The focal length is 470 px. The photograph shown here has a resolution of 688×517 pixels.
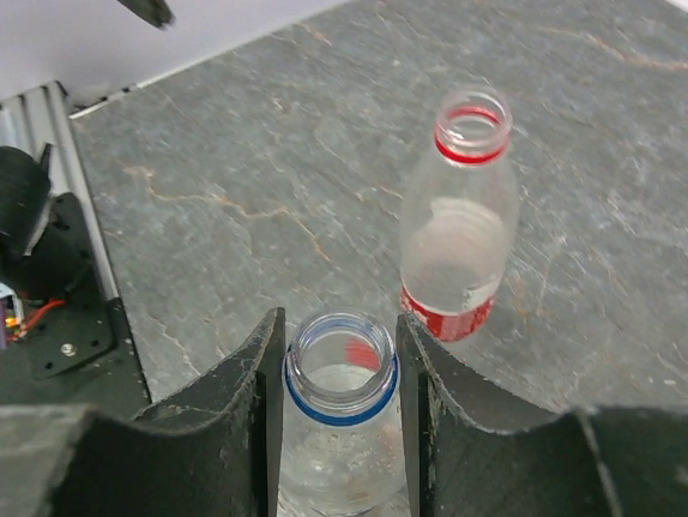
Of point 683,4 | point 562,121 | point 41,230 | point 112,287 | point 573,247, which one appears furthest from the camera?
point 683,4

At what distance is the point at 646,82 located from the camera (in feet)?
1.63

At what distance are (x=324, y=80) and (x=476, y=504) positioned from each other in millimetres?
550

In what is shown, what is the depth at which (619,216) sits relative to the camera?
1.363 ft

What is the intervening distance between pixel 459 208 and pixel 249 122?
372 millimetres

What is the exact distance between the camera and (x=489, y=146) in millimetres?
190

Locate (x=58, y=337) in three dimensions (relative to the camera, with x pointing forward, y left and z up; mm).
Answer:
(404, 246, -68)

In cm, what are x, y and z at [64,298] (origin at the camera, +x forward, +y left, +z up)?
(41.9, 25.0, -3.6)

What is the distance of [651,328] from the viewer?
0.36 m

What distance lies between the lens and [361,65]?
56.2 cm

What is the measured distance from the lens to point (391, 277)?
410 millimetres

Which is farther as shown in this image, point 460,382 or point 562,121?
point 562,121

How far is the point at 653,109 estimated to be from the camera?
1.562 feet

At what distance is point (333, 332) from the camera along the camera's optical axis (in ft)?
0.40

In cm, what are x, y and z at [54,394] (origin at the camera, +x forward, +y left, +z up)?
(38.2, 23.7, -11.1)

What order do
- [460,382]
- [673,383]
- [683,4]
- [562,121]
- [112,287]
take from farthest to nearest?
1. [683,4]
2. [562,121]
3. [112,287]
4. [673,383]
5. [460,382]

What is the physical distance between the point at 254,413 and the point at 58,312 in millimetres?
409

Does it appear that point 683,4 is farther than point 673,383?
Yes

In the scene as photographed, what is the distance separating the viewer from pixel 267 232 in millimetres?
449

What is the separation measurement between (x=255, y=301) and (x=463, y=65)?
362 mm

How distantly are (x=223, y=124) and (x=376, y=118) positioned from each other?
0.17 metres

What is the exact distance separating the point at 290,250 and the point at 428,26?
0.35 metres

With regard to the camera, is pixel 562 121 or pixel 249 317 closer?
pixel 249 317
